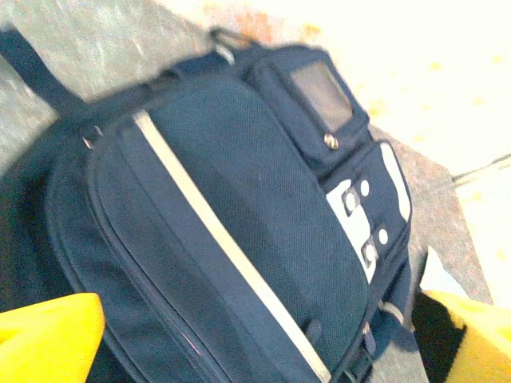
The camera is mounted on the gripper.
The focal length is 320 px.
Question: Is the bag at (239, 199) less than 27cm away from the gripper tips or not? True or false?
Answer: True.

